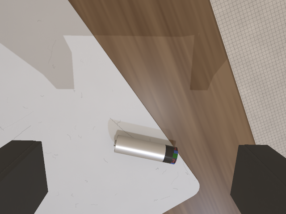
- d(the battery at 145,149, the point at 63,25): 11.1cm
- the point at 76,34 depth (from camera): 15.2cm
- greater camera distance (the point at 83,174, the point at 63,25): The point at 83,174
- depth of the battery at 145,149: 16.3cm
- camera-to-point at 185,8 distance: 15.0cm
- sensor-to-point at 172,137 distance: 17.7cm
